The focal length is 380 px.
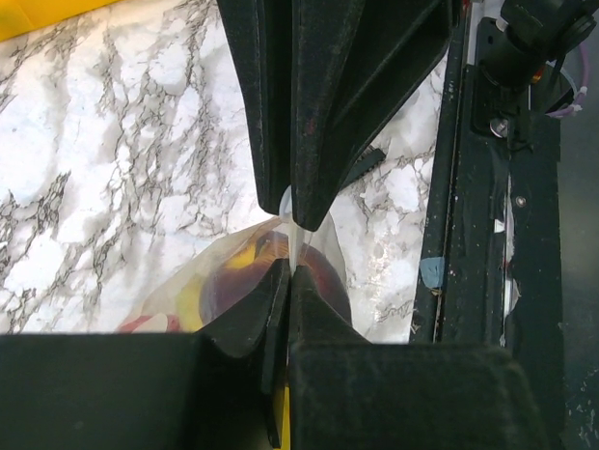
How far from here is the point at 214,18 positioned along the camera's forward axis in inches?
19.31

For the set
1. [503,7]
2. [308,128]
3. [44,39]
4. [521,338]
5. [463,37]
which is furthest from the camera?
[463,37]

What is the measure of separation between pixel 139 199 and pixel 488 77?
1.481 ft

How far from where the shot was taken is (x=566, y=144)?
461 mm

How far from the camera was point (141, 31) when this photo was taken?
0.472 metres

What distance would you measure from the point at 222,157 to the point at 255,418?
0.376 m

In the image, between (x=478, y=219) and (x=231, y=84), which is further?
(x=231, y=84)

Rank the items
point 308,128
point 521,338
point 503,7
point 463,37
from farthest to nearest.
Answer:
point 463,37 > point 503,7 > point 521,338 > point 308,128

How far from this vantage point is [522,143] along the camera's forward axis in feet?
1.491

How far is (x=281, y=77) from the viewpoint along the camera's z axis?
4.18 inches

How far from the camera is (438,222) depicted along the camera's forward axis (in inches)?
16.22

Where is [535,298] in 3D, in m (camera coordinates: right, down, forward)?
(0.245, 0.077, 0.384)

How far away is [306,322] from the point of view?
0.088 meters

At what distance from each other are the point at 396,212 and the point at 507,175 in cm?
14.9

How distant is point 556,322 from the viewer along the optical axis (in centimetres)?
37.6

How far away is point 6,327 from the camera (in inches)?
13.10

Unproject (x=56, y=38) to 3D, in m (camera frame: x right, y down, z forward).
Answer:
(-0.293, -0.225, 0.456)

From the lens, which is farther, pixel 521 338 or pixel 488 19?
pixel 488 19

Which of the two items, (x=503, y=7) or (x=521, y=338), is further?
(x=503, y=7)

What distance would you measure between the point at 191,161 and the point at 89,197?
108mm

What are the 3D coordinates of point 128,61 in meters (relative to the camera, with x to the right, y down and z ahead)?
(-0.204, -0.196, 0.453)

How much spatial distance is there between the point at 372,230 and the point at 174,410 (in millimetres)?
378

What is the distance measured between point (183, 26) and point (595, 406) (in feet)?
2.022
